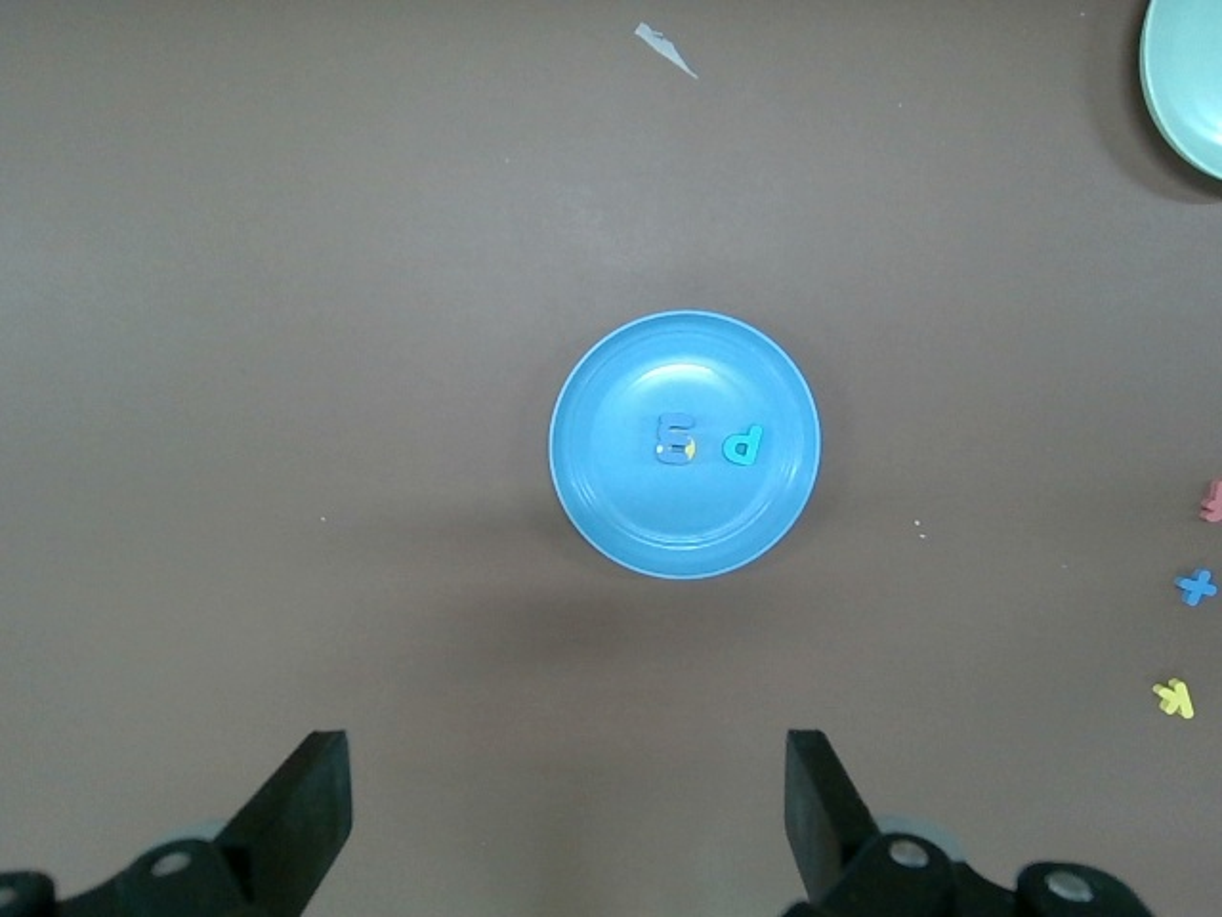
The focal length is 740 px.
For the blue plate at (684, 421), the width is 196 mm.
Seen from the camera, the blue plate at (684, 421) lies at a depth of 551 mm.
